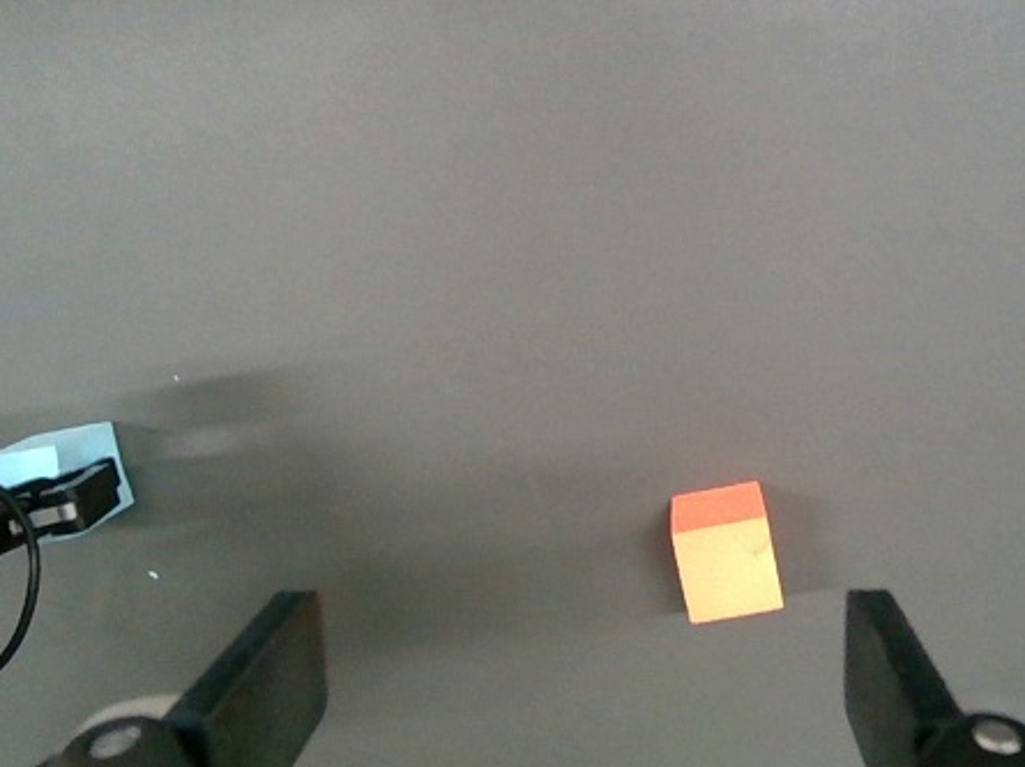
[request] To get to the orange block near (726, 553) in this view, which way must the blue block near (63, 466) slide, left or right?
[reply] Right.
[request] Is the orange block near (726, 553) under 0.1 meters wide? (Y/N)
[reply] Y.
